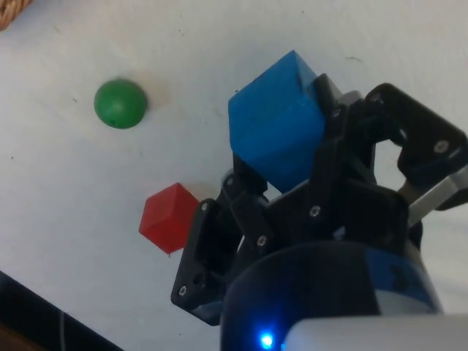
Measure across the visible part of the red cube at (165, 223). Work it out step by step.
Real size ≈ 7.4 cm
Edges: (158, 247), (178, 183)
Size in pixels = sqrt((178 - 158)^2 + (247 - 183)^2) = 67 px
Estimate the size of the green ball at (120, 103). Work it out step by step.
Real size ≈ 4.3 cm
Edges: (99, 89), (142, 117)
Size in pixels = sqrt((142 - 99)^2 + (117 - 89)^2) = 51 px
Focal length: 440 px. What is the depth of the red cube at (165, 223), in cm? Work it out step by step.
Distance = focal length * real size / size in pixels = 440 * 7.4 / 67 = 48.6 cm
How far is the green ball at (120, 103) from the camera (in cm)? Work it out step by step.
Distance = focal length * real size / size in pixels = 440 * 4.3 / 51 = 37.1 cm
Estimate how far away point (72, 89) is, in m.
0.41
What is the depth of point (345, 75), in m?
0.40
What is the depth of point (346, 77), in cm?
39.8
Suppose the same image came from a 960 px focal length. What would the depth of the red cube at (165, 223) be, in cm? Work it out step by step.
Distance = focal length * real size / size in pixels = 960 * 7.4 / 67 = 106.0 cm
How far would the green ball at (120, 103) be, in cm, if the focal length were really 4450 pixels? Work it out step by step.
Distance = focal length * real size / size in pixels = 4450 * 4.3 / 51 = 375.2 cm
